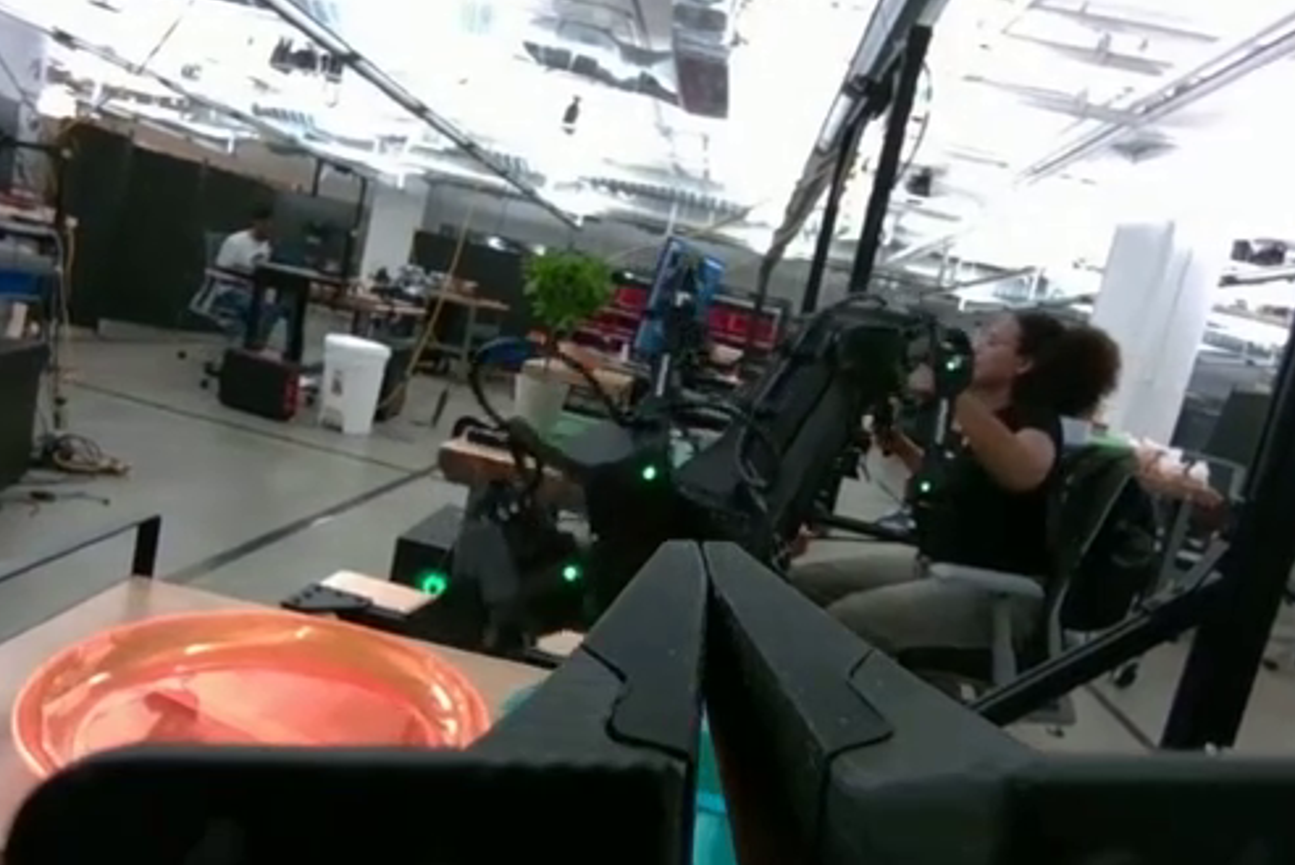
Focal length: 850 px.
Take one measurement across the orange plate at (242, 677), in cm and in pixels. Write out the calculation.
Physical size: about 15.6 cm
Edge pixels: (17, 701), (454, 670)
Apparent size = sqrt((454 - 17)^2 + (701 - 670)^2) = 438 px
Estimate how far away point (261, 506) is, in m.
3.73
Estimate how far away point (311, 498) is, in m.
4.01
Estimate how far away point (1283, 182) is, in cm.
411.7
